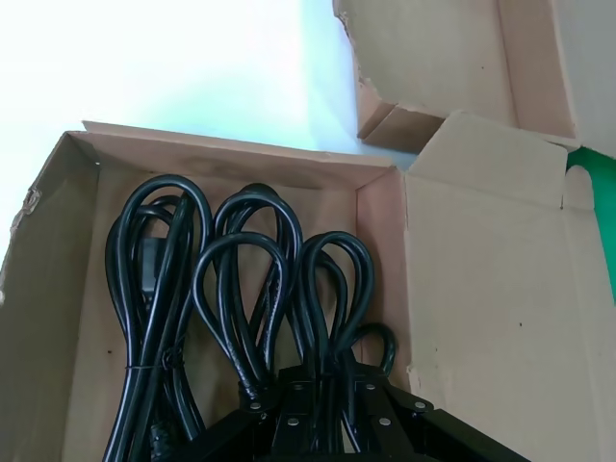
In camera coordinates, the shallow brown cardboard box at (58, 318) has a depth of 19.6 centimetres.
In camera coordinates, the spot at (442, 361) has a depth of 22.6 centimetres.
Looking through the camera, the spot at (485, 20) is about 37.9 centimetres away.
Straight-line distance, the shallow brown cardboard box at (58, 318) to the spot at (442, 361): 21.6 centimetres.
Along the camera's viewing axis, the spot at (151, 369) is 18.3 centimetres out.
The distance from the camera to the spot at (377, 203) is 25.8 centimetres.
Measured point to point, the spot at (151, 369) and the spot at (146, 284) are 4.3 centimetres apart.
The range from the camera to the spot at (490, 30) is 37.9 centimetres.
